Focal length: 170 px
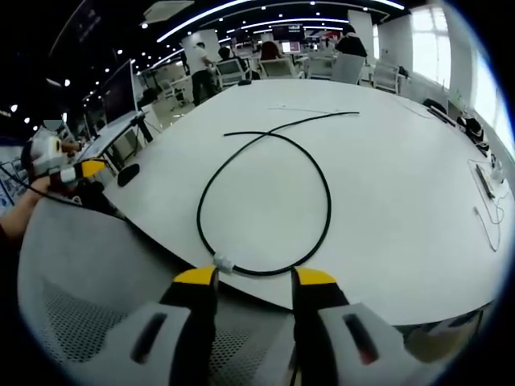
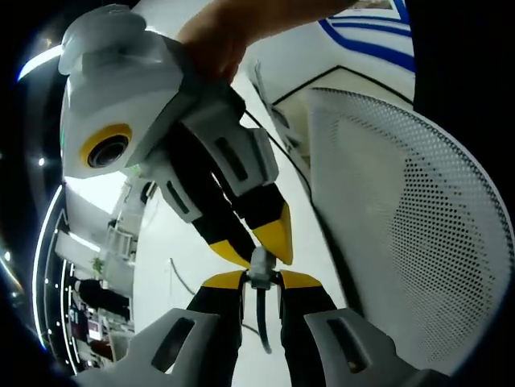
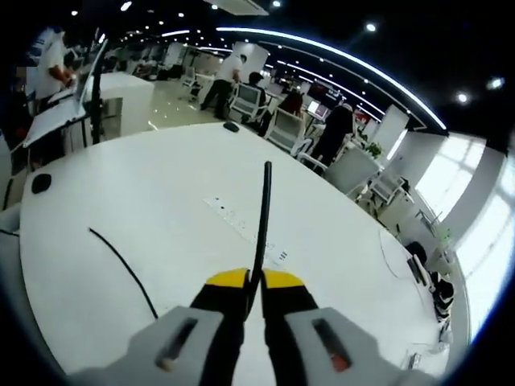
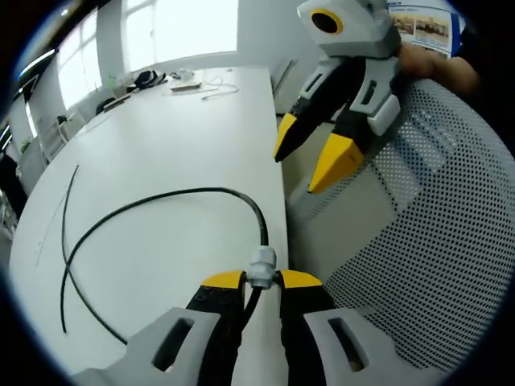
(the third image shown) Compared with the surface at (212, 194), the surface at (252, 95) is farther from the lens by 193.7 centimeters.
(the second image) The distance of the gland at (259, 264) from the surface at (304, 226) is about 23.6 centimeters.
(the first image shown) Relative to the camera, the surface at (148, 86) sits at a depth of 391.0 centimeters.
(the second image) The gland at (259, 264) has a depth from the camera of 10.9 centimeters.
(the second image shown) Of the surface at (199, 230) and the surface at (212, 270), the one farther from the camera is the surface at (212, 270).
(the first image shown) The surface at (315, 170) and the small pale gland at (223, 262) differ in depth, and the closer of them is the small pale gland at (223, 262).
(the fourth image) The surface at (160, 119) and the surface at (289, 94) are 183.5 centimeters apart.
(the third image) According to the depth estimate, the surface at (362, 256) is 48.3 centimeters from the camera.
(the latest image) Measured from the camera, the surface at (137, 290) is 14.2 centimeters away.
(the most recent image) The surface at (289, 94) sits 182.6 centimeters from the camera.
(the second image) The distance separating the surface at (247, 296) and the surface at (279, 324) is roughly 9.8 centimeters.
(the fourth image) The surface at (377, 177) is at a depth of 12.1 centimeters.
